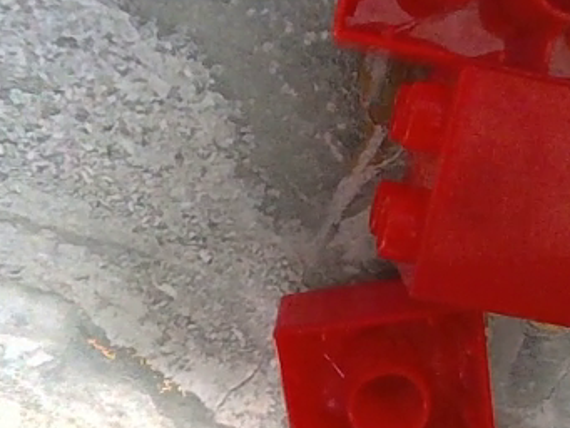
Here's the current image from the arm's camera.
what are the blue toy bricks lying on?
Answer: They're red, on a grey stone-like surface
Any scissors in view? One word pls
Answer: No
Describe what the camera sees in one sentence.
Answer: Several red plastic toy bricks sit at the right side of a mottled grey, stone-like surface.
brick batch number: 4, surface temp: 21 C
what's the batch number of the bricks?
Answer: The bricks are from batch 4.
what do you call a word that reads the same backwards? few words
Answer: A palindrome
Give me the direct distance from the point at (560, 183) to the point near (66, 76). Roughly is fine.
Answer: 82 millimetres
